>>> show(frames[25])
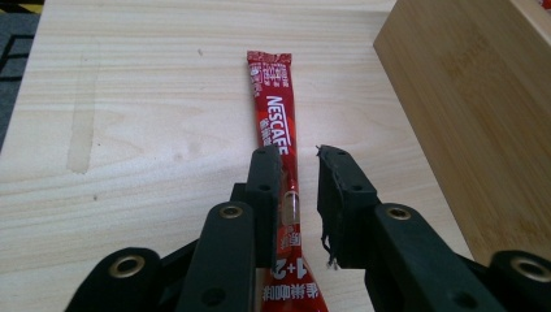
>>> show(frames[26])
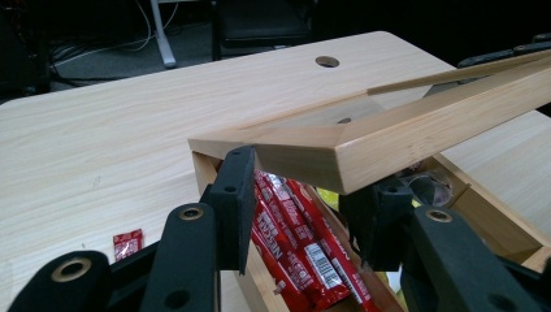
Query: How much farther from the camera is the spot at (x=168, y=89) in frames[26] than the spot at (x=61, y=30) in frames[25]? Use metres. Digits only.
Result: 0.304
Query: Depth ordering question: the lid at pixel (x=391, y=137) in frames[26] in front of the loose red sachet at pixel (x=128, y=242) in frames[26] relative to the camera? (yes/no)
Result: yes
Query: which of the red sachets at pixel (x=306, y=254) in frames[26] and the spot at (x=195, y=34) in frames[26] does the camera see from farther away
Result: spot at (x=195, y=34) in frames[26]
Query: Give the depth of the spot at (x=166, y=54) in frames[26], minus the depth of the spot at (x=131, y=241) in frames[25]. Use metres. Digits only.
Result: 1.672
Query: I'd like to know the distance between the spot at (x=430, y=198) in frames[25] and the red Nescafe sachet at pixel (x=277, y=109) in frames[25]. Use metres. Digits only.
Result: 0.092
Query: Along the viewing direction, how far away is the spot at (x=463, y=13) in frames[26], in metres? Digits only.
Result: 1.045
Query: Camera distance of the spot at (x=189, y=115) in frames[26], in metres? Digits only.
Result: 0.422
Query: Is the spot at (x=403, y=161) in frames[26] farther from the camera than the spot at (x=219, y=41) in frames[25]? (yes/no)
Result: no
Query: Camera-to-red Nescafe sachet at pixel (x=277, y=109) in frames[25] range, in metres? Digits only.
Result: 0.138
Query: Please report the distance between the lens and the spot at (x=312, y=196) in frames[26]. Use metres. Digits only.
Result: 0.242
